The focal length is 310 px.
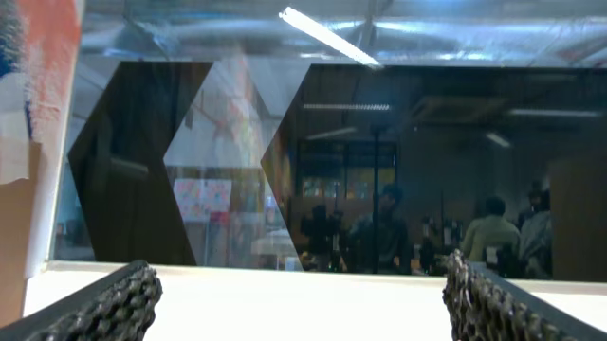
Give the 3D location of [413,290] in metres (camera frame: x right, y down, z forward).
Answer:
(0.195, 0.216, 0.555)

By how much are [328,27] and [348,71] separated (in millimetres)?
96

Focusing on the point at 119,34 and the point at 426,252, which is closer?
the point at 426,252

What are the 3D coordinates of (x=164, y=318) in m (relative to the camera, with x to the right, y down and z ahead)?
(-0.268, 0.280, 0.578)

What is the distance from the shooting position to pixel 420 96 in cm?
61.4

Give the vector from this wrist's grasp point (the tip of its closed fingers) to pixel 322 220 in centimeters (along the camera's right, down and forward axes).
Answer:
(3.4, 6.2, 50.5)

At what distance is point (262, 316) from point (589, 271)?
610 millimetres

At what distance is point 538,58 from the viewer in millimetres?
603

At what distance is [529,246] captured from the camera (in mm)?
573

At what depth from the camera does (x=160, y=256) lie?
60.9cm

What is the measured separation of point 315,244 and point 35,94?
0.597 m

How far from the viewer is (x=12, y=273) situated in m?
0.537

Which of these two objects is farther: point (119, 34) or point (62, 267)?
point (119, 34)

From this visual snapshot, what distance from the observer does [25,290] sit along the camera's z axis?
562 mm

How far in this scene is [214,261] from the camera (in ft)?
1.974

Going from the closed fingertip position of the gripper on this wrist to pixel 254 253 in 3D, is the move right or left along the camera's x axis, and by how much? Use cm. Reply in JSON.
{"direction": "left", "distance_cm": 9.9}

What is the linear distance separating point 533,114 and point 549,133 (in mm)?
47

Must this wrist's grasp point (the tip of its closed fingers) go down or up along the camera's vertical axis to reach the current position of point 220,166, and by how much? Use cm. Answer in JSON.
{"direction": "up", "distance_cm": 4.3}

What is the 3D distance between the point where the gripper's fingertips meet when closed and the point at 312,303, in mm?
513

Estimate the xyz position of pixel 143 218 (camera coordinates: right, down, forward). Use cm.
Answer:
(-32.8, 9.6, 61.7)

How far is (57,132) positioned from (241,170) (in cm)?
38.5

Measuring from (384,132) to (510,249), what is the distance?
12.76 inches

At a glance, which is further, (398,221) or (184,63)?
(184,63)

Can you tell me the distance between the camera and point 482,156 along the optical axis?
1.953 feet

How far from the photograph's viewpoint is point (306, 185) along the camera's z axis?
0.608m
